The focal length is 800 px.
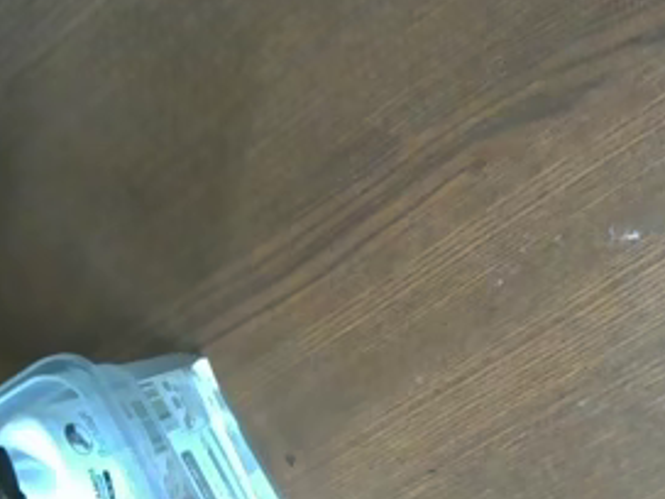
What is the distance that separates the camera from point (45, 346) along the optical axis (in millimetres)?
419

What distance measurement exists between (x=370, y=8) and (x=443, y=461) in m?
0.205

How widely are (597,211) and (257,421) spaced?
0.183m

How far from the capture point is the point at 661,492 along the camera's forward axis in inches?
12.60

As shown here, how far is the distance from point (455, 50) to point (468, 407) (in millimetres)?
156

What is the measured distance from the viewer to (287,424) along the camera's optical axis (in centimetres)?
37.5

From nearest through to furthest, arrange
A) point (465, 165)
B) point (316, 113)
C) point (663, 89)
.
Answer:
point (663, 89)
point (465, 165)
point (316, 113)

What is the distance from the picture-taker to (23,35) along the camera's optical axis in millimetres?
421

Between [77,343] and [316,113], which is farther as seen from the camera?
[77,343]

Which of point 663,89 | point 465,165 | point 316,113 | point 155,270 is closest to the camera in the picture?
point 663,89

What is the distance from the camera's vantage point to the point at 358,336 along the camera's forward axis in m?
0.362

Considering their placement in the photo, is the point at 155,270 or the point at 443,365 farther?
the point at 155,270

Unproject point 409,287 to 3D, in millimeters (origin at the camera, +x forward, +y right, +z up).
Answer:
(353, 35, -17)

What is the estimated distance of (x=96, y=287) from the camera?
0.408 m

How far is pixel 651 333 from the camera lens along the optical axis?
319 millimetres

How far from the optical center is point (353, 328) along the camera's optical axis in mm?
363

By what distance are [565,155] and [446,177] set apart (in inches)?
2.07

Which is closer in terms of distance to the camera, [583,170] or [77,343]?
[583,170]

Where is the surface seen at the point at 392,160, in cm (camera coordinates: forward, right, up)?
(35.4, 2.8, 4.0)

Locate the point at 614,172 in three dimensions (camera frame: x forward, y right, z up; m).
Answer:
(0.321, 0.118, 0.032)

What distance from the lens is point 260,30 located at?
1.229 feet

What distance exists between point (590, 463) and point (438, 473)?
0.065m

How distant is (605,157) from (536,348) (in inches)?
3.38
